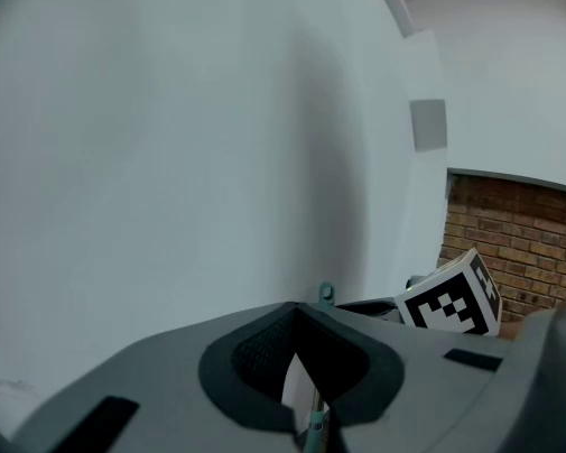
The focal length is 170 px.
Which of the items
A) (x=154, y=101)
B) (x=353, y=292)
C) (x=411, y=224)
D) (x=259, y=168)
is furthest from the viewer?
(x=411, y=224)

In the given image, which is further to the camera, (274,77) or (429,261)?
(429,261)

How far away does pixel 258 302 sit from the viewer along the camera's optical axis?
0.590ft

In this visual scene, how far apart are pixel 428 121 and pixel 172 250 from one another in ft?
2.790

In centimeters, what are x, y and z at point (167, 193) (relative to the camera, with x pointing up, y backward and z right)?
(2.2, -10.4, -8.0)

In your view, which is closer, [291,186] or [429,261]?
[291,186]

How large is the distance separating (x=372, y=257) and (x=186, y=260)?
16.30 inches

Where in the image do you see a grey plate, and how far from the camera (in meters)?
(428,122), 0.463 meters

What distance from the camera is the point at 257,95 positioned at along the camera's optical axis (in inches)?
5.02

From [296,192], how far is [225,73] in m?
0.132

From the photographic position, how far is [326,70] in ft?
0.562

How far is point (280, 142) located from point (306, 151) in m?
0.039

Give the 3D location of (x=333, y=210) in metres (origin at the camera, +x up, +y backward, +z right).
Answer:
(0.024, -0.239, 0.074)

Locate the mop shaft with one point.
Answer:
(316, 428)

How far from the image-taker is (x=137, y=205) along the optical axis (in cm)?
9.2

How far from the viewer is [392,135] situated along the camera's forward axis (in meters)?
0.363

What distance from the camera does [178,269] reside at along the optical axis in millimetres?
119

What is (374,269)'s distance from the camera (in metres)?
0.431

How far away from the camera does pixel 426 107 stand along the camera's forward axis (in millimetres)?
430
